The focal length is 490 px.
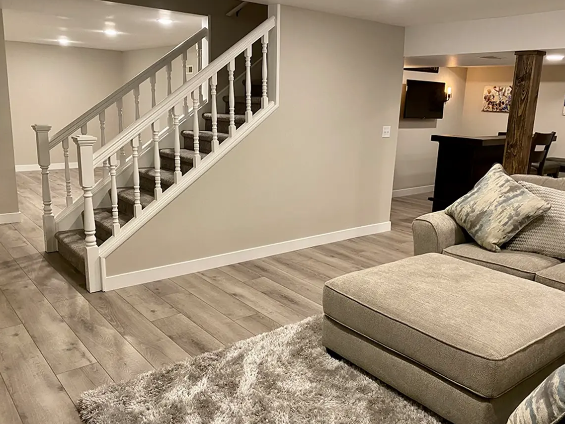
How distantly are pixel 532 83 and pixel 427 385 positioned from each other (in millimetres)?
3255

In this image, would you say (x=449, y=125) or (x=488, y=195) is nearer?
(x=488, y=195)

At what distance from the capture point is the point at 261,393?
2268mm

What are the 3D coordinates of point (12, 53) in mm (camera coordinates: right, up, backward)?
(-4565, 2674, -8218)

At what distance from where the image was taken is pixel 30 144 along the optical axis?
8.61m

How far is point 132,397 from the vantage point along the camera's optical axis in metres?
2.20

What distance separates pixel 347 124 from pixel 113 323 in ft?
9.17

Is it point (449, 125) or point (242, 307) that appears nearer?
point (242, 307)

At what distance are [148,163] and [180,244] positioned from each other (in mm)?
1366

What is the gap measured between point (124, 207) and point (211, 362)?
2.13 metres

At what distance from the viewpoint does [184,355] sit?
2.63m

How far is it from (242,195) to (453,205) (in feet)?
5.54

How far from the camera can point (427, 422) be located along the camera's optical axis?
2.09m

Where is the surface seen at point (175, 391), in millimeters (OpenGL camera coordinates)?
(-495, -831, -2265)

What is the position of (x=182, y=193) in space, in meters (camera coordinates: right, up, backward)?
(-0.77, 0.14, -3.71)

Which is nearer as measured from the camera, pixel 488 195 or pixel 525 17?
pixel 488 195

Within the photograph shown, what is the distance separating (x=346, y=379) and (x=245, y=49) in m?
2.71

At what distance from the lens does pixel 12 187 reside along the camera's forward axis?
204 inches

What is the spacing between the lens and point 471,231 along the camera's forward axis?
3.10m

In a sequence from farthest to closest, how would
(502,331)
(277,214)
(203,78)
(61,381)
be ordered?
1. (277,214)
2. (203,78)
3. (61,381)
4. (502,331)

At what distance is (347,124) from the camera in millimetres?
4652

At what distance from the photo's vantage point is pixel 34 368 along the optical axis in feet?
8.17

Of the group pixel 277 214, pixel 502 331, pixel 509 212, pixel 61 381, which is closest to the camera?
pixel 502 331
